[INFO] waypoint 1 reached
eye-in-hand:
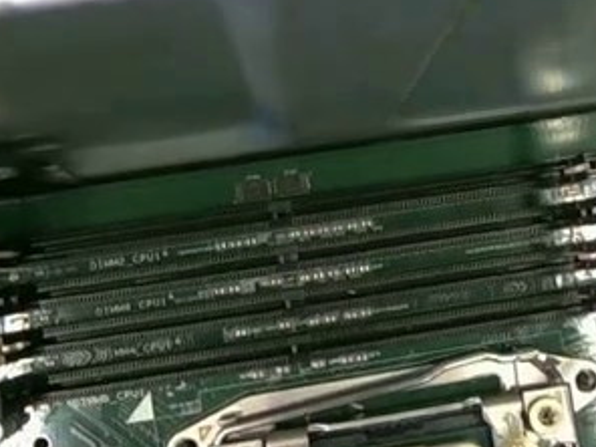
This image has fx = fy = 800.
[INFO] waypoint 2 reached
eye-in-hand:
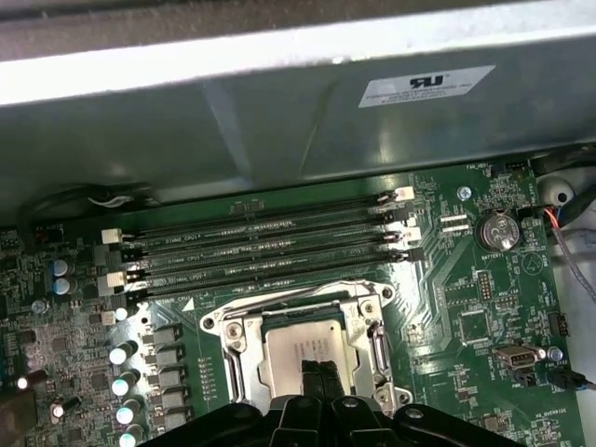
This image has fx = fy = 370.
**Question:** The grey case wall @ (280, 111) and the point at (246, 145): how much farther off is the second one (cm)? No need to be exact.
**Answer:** 3 centimetres.

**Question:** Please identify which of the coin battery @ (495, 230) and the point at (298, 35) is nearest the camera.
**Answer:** The point at (298, 35).

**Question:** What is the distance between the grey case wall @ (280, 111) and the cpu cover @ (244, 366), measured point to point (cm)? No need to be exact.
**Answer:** 13 centimetres.

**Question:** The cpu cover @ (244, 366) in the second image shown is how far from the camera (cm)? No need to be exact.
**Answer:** 18 centimetres.

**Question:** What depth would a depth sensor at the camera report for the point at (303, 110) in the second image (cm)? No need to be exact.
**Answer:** 10 centimetres.

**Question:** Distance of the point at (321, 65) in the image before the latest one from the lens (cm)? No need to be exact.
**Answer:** 12 centimetres.

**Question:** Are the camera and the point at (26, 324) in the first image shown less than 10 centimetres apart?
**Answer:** No.

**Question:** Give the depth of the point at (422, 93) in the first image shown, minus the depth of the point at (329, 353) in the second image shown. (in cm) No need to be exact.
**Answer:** -4 centimetres.

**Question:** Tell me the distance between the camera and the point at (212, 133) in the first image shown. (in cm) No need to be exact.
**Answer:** 17 centimetres.

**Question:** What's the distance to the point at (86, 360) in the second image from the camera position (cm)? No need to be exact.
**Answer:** 18 centimetres.

